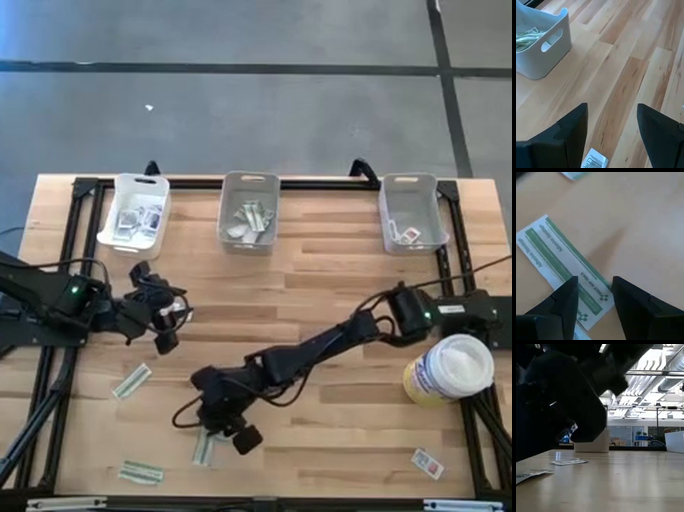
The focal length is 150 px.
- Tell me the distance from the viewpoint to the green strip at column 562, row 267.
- Around 3.9 inches
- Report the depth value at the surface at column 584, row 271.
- Around 3.9 inches
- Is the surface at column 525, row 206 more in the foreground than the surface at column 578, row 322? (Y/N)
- N
